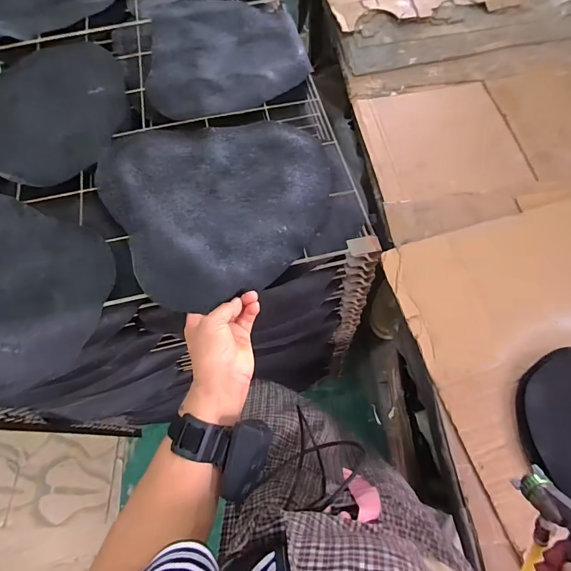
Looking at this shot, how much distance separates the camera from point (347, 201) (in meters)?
0.528

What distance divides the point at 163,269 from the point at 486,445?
23.53 inches

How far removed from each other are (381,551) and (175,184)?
1.603ft

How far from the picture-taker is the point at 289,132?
0.563m

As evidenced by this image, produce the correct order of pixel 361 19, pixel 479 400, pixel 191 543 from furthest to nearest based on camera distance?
pixel 361 19 → pixel 479 400 → pixel 191 543

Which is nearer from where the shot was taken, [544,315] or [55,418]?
[544,315]

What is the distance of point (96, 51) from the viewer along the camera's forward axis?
67.0 cm

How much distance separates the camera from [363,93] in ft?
3.218

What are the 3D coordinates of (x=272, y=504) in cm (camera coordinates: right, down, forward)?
(-1.7, 28.9, 47.5)

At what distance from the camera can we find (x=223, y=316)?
1.262ft

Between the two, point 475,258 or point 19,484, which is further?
point 19,484

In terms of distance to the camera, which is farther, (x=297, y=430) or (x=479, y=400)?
(x=297, y=430)

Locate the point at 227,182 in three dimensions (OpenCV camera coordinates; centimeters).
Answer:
(-8.5, -15.2, 53.0)

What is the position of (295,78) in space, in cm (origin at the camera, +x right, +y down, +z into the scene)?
(1.8, -36.0, 62.4)

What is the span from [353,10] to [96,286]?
3.798 feet

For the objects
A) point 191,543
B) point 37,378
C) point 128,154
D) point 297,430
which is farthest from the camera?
point 297,430

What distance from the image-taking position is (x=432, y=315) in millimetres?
709

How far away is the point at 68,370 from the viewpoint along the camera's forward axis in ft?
1.620

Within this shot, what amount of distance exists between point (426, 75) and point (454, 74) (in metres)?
0.077

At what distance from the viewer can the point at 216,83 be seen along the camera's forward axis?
0.623 meters

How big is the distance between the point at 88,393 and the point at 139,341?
0.774ft

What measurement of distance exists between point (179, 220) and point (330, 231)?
209 mm

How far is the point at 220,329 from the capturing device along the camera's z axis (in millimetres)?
371
